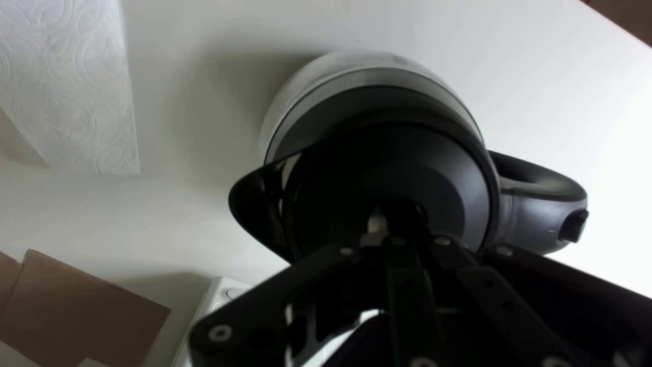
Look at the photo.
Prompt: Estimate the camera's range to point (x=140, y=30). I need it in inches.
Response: 13.6in

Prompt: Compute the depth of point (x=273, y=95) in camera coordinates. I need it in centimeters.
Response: 36.8cm

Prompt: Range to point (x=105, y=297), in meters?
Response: 0.433m

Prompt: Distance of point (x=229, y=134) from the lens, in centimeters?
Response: 37.9cm

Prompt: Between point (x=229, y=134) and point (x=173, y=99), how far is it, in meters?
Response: 0.062m

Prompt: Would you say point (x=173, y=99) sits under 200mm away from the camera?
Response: No

